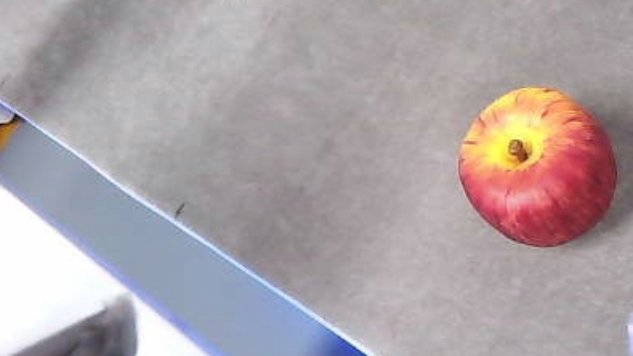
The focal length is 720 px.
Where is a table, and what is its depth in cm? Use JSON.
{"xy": [346, 10], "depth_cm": 46.4}
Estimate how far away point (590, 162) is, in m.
0.309
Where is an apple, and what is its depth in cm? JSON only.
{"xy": [537, 165], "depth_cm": 31.4}
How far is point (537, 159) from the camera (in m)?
0.316
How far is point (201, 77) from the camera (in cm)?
49.2
